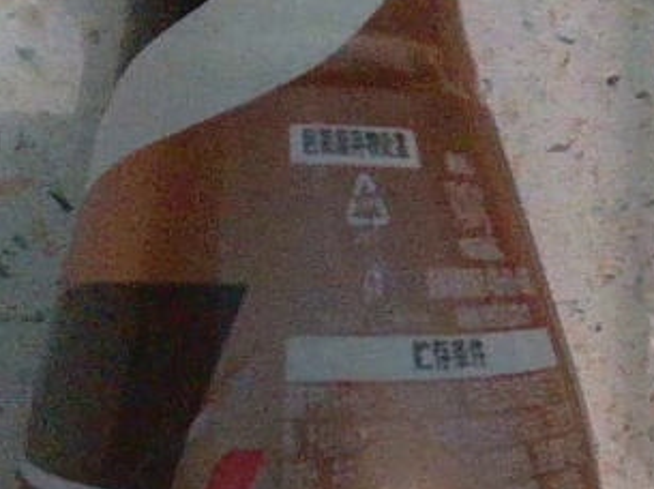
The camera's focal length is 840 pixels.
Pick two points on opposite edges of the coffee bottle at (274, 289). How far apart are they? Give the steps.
Physical span ~ 4.5 cm
Endpoints: (60, 293), (545, 285)
Apparent span = sqrt((545 - 60)**2 + (293 - 285)**2) = 485 px
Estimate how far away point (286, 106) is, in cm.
7.0
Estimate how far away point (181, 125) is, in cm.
7.2
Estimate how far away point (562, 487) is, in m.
0.070
